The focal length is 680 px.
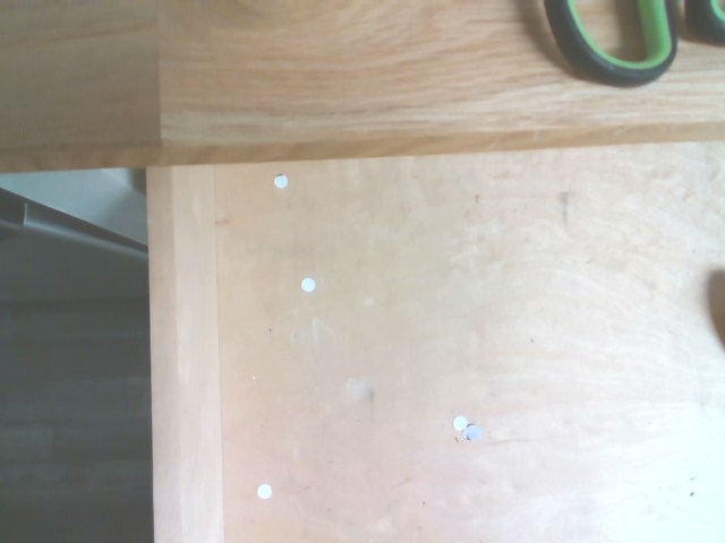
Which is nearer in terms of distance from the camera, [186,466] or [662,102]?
[662,102]

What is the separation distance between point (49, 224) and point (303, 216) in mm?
148

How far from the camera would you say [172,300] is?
0.316m

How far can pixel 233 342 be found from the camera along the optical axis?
40.6 cm

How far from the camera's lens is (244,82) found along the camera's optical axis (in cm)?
21.3

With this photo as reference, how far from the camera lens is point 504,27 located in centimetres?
21.4

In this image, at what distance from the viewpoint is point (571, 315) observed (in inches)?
16.03

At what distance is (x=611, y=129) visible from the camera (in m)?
0.215

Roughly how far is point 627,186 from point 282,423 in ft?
0.813

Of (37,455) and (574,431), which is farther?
(37,455)

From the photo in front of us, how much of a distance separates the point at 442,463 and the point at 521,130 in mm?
246

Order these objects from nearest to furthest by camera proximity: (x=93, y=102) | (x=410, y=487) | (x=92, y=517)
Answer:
(x=93, y=102), (x=410, y=487), (x=92, y=517)

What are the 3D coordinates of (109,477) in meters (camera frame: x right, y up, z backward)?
(-0.410, -0.344, -1.117)

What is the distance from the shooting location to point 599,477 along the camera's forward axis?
0.401 m

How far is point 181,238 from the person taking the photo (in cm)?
33.3

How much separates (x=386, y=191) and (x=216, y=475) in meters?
0.191

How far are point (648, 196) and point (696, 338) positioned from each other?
8.8cm

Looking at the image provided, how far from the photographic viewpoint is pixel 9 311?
1.131 metres

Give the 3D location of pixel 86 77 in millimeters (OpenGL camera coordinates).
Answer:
(-85, 58, -213)

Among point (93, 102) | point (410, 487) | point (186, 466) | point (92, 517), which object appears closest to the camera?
point (93, 102)

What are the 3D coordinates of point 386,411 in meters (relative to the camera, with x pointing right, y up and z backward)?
(0.013, -0.086, -0.404)

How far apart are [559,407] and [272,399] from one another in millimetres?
168
